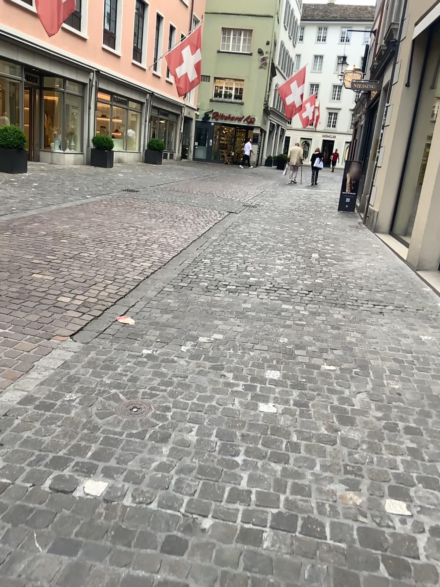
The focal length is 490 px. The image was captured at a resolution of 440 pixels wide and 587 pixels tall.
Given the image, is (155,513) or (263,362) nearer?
(155,513)

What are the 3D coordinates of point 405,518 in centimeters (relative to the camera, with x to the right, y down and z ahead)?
(71, 88, 187)

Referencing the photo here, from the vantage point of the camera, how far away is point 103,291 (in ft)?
14.0

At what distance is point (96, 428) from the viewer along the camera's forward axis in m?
2.27

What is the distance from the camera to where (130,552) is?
63.5 inches

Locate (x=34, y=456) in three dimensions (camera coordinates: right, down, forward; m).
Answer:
(-0.78, 0.71, 2.06)

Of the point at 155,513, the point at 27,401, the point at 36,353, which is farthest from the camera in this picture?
the point at 36,353

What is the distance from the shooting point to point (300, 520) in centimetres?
181

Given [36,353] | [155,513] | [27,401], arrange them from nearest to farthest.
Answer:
1. [155,513]
2. [27,401]
3. [36,353]

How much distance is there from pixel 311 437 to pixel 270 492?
1.55 ft

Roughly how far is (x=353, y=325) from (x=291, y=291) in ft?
3.02

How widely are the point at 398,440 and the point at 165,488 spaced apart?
1.18m

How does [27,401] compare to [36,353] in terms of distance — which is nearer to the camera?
[27,401]

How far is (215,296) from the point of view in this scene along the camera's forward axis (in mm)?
4480

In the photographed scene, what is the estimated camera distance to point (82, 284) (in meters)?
4.37

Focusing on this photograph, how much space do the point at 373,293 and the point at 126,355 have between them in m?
2.79

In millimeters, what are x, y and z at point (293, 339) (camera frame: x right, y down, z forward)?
(547, 386, 3596)

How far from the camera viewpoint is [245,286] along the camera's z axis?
189 inches

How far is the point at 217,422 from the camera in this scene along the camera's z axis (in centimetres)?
241

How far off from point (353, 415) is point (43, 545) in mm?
1619

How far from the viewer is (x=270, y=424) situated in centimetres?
243

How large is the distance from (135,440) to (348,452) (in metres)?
0.98

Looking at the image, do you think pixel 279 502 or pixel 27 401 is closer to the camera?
pixel 279 502
